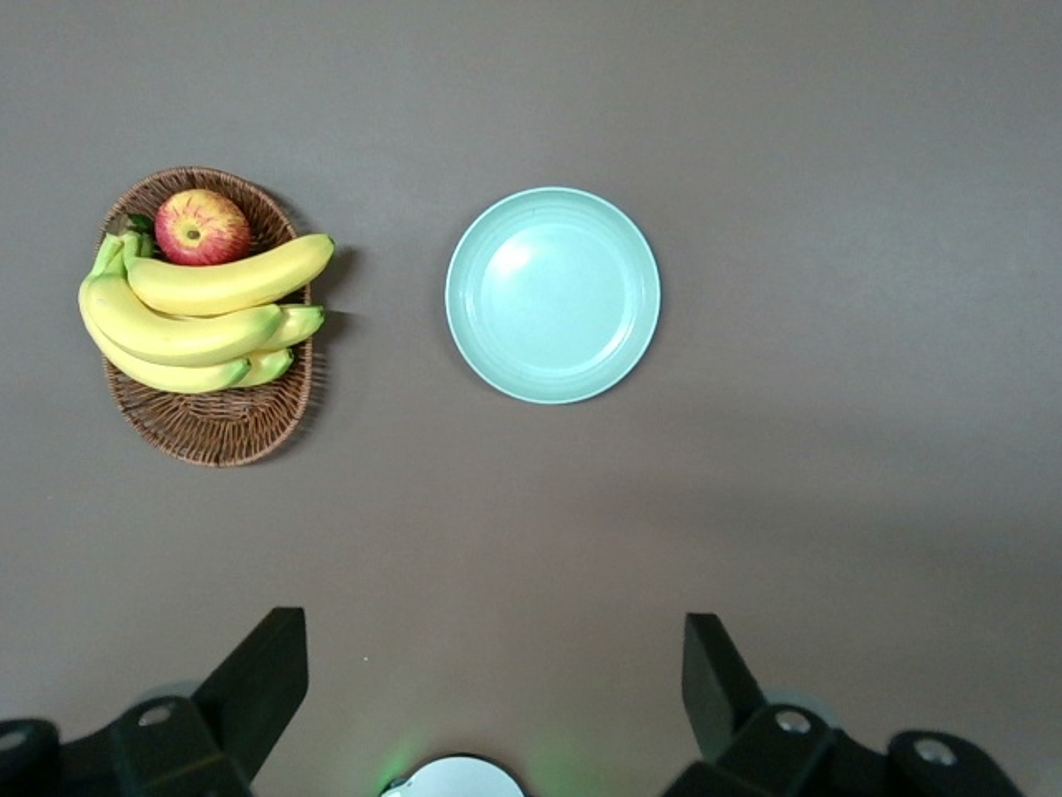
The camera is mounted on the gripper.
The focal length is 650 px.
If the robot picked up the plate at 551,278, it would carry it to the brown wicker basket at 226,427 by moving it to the left in the frame.
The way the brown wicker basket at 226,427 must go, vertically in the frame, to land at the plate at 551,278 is up.
